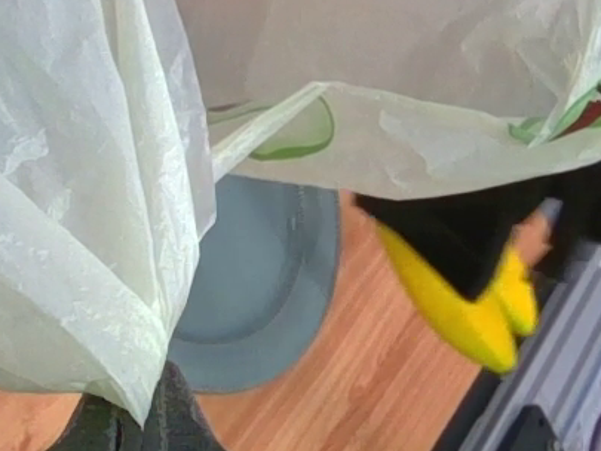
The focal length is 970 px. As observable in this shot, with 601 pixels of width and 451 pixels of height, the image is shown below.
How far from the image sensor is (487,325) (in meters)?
0.454

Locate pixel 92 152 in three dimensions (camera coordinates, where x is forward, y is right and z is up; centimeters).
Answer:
(11.9, -2.6, 0.9)

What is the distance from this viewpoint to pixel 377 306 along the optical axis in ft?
2.130

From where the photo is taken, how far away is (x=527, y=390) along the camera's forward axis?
76.2 centimetres

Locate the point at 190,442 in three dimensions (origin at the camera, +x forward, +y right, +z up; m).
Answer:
(0.109, -0.013, -0.025)

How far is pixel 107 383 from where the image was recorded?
11.6 cm

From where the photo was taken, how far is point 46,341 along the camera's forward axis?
4.37 inches

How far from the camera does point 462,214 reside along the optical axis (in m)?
0.428

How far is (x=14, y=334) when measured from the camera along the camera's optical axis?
0.110 metres

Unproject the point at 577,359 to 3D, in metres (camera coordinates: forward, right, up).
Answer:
(0.824, 0.221, -0.110)

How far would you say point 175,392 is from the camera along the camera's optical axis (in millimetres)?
129

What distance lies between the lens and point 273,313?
559mm
